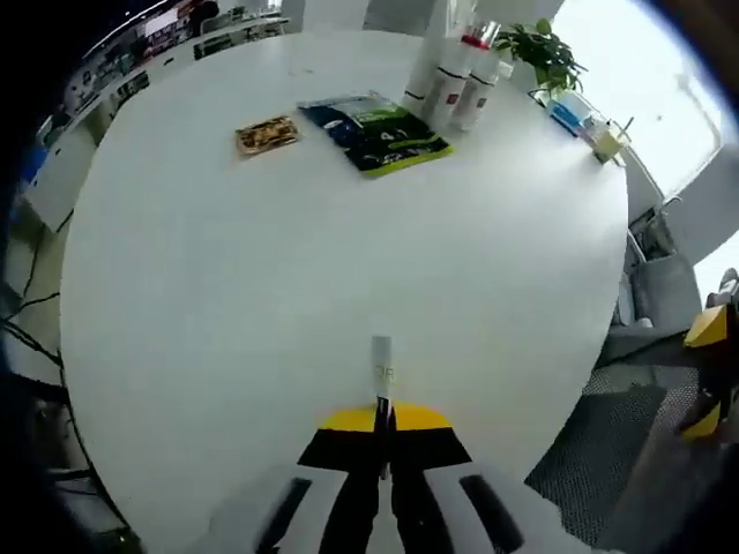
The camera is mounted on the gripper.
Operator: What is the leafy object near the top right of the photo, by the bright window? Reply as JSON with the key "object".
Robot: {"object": "plant"}
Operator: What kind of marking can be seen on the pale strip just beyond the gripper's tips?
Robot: It has small, faint yellowish characters near its lower end.
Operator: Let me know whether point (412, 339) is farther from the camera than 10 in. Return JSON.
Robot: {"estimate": false}
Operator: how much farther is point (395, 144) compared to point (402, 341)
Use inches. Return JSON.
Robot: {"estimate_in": 2.3}
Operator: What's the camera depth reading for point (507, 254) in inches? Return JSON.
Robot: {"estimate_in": 7.1}
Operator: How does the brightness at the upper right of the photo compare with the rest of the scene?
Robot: The upper right is overexposed to nearly pure white, while the rest of the scene is dimmer.
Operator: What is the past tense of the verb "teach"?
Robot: Taught
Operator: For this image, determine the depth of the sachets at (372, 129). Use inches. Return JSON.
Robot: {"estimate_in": 7.9}
